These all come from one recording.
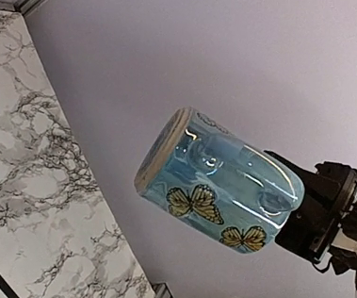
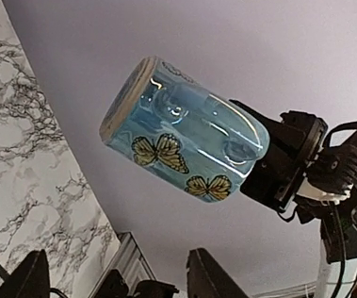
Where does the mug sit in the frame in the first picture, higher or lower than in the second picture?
lower
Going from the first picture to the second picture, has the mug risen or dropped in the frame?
risen
